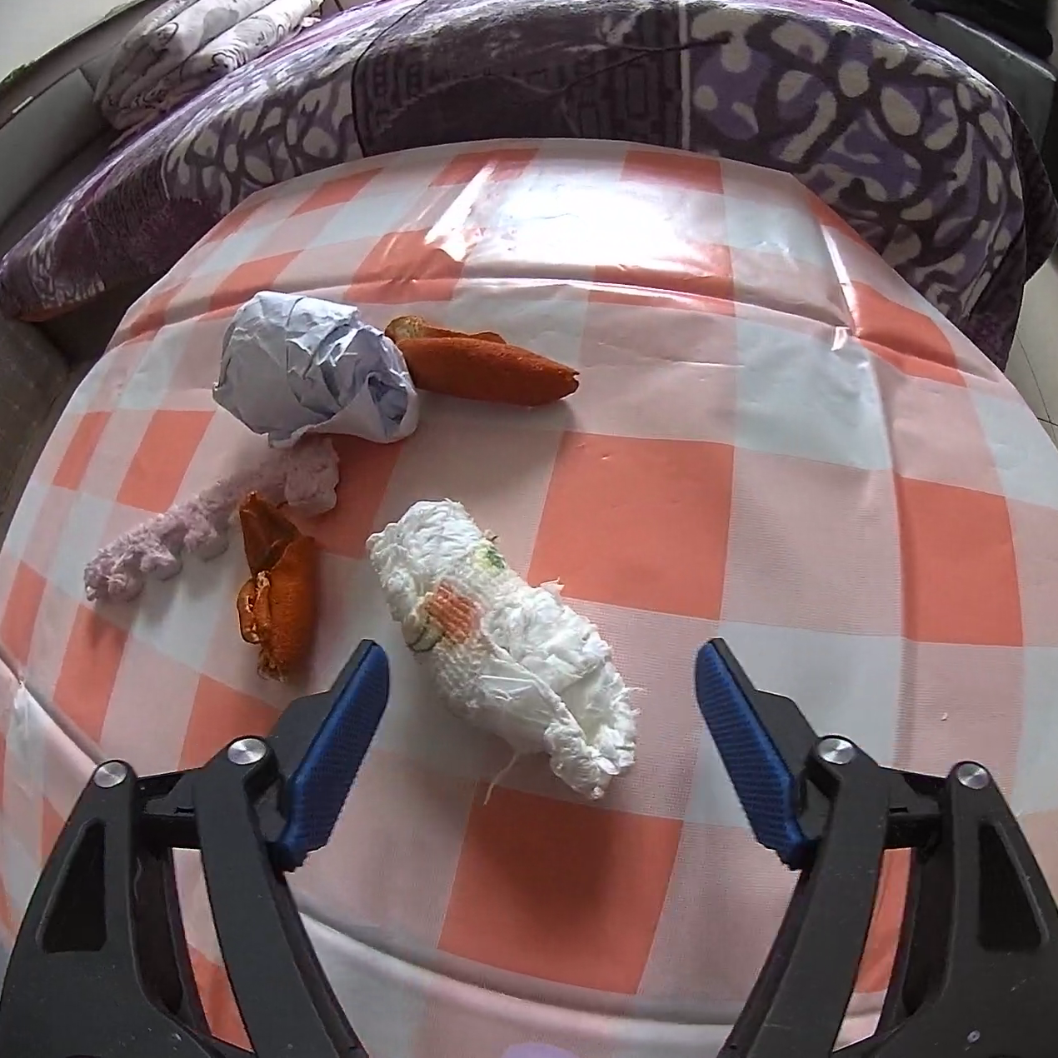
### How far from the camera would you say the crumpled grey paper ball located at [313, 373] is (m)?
0.145 m

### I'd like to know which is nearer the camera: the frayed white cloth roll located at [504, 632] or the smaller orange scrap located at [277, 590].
the frayed white cloth roll

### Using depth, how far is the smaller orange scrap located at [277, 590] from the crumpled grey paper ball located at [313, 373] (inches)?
2.7 in

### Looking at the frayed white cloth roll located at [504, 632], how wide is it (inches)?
1.4 in

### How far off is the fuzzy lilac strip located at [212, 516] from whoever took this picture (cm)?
17.0 cm

